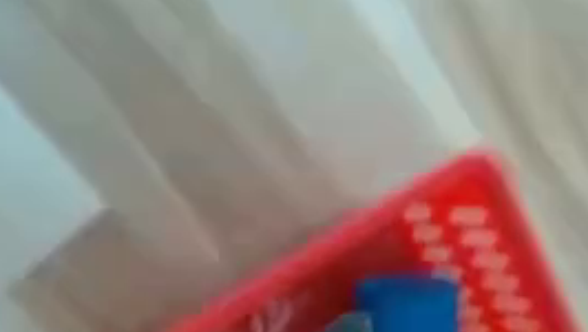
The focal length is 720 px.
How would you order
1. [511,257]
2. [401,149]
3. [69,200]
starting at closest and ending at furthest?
[511,257]
[69,200]
[401,149]

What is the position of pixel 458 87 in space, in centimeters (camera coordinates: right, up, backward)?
(5.2, 2.5, -22.4)

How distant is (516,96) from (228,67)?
0.093m

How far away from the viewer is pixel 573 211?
0.238m

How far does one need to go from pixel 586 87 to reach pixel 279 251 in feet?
0.394

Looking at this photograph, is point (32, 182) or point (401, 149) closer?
point (32, 182)

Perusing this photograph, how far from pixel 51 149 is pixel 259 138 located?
0.052 meters

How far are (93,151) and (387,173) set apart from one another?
0.082m

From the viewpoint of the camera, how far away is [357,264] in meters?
0.216

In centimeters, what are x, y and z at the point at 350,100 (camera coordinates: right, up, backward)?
(1.7, 1.9, -21.4)

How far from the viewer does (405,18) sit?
0.716 ft

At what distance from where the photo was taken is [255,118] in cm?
20.7

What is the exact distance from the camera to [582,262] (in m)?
0.240

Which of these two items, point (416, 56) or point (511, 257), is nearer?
point (511, 257)

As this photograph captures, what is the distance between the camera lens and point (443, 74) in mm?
222

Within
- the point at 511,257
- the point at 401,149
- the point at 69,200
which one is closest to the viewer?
the point at 511,257

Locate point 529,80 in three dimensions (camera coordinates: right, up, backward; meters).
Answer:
(0.078, 0.028, -0.231)

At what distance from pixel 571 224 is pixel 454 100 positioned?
6.3 cm

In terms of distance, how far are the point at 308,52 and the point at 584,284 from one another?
0.127 metres

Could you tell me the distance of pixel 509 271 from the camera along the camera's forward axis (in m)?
0.179

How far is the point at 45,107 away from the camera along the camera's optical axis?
193 mm

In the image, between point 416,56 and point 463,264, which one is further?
point 416,56

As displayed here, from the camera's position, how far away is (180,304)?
0.668 ft
